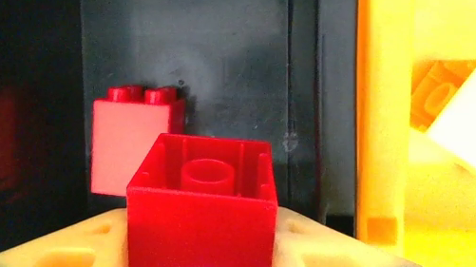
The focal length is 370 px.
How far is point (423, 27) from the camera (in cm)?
15.5
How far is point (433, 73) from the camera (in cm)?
14.9
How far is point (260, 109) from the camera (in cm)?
17.0
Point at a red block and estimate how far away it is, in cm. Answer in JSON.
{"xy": [202, 204], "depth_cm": 7.3}
